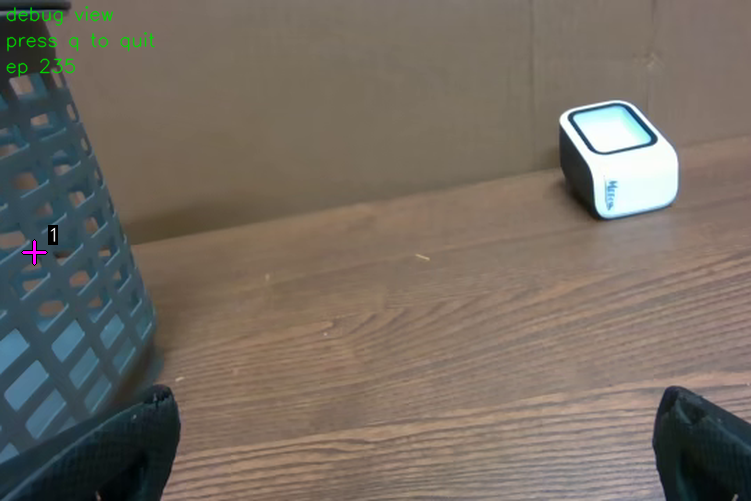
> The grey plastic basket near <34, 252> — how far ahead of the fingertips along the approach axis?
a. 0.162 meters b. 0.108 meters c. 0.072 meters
a
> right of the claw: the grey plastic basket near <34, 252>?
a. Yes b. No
b
